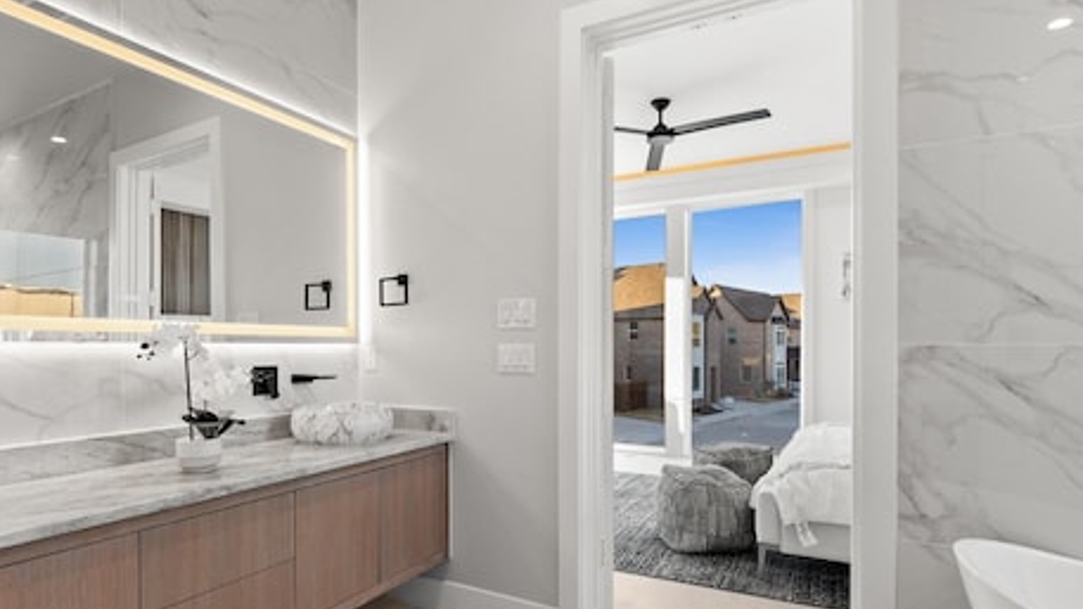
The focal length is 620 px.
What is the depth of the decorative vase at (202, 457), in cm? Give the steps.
Edge pixels: (175, 453), (222, 453)
True size ≈ 14.2 cm
Apparent size = 222 − 175 = 47 px
Distance from the camera = focal length × true size ÷ apparent size = 620 × 14.2 ÷ 47 = 187.3 cm
